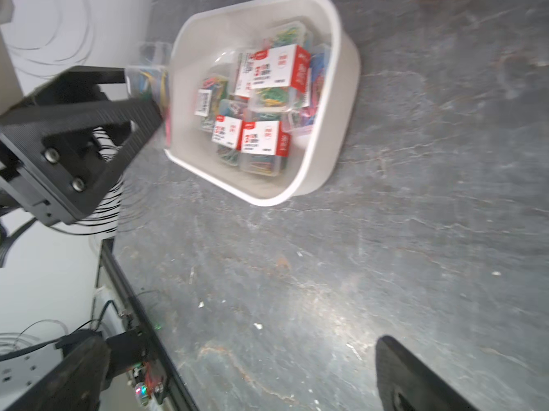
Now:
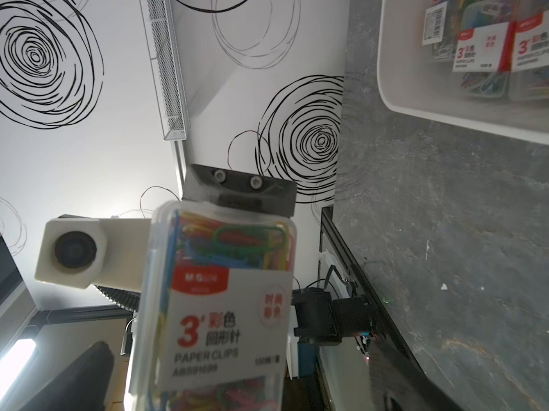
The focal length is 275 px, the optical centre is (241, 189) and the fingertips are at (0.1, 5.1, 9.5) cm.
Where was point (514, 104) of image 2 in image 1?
[242, 173]
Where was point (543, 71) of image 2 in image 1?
[255, 156]
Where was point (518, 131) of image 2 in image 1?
[241, 193]
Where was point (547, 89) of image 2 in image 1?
[256, 167]
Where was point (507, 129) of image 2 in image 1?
[236, 191]
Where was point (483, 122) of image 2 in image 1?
[225, 183]
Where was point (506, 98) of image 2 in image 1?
[238, 168]
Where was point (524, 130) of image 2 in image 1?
[243, 193]
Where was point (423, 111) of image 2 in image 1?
[193, 166]
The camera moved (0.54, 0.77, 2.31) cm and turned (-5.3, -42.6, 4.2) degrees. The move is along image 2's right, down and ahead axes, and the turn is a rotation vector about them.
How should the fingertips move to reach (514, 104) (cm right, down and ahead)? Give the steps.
In image 1: (242, 173)
Lens distortion: small, but non-square pixels can throw off triangulation
Estimated depth ≈ 20.7 cm
Right of the camera ≈ 20.6 cm
Down from the camera ≈ -6.0 cm
From the fingertips = (right, down, depth) − fingertips = (20.6, -6.0, 20.7) − (0.1, 5.1, 9.5) = (20.5, -11.1, 11.2) cm
Between the fingers? no
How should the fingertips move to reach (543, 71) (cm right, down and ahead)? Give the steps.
In image 1: (255, 156)
Lens distortion: small, but non-square pixels can throw off triangulation
Estimated depth ≈ 18.4 cm
Right of the camera ≈ 20.3 cm
Down from the camera ≈ -7.4 cm
From the fingertips = (right, down, depth) − fingertips = (20.3, -7.4, 18.4) − (0.1, 5.1, 9.5) = (20.2, -12.5, 8.9) cm
Between the fingers? no
